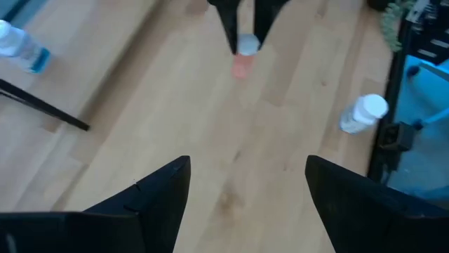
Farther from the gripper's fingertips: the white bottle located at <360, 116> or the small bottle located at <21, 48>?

small bottle

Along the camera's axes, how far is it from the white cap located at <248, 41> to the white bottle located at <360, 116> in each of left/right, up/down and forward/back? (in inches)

8.1 right, then 3.1 down, then 5.1 forward

